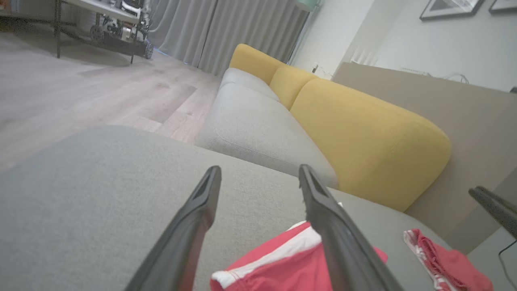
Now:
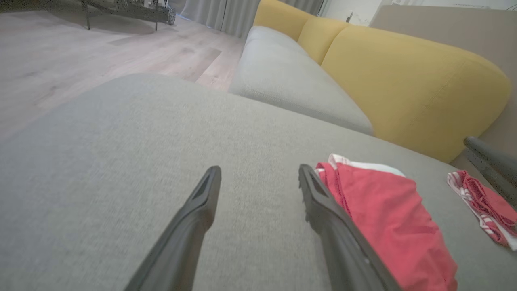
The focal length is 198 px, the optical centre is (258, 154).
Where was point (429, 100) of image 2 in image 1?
[384, 155]
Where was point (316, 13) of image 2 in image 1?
[287, 61]
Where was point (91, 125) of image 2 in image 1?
[42, 203]
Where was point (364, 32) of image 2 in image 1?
[327, 86]
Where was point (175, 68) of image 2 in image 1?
[147, 103]
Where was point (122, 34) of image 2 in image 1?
[94, 65]
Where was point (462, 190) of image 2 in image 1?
[417, 248]
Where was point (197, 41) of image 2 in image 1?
[173, 77]
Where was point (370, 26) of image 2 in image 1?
[333, 79]
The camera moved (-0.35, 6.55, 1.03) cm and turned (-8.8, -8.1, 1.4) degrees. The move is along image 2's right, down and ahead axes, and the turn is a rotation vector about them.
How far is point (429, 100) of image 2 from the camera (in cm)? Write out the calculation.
Same point in image 1: (384, 155)
Lens distortion: too large to triangulate
Depth ≈ 62.8 cm
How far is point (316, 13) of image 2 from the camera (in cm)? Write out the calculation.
Same point in image 1: (287, 61)
Lens distortion: small
Corrected for the turn = (287, 61) rotated by (8.8, 8.1, -1.4) degrees = (318, 16)
Parallax in y = 16 - 13 = 3 px, too small to triangulate
Depth ≈ 325.7 cm
